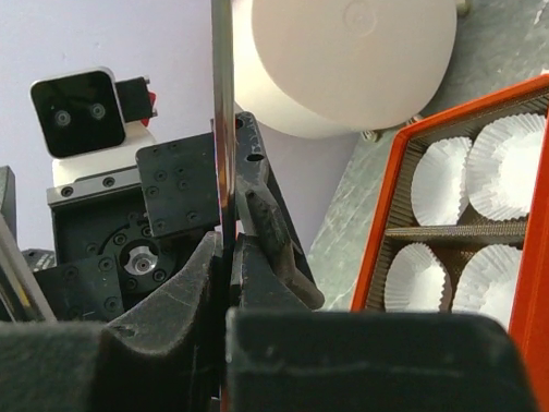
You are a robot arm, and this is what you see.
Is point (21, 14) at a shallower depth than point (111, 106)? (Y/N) N
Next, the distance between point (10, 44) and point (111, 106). From point (10, 44) to point (111, 106) it is 50.4 centimetres.
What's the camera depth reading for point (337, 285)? The scene depth at point (337, 285) is 65.0 centimetres.
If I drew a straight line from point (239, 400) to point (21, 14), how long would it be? Taking depth into account, point (239, 400) and point (21, 14) are 73.4 centimetres apart.
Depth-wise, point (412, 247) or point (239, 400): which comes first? Between point (239, 400) and point (412, 247), the nearer to the camera turns out to be point (239, 400).
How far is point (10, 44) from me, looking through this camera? From where the picture was taken, point (10, 44) is about 62.5 centimetres away.
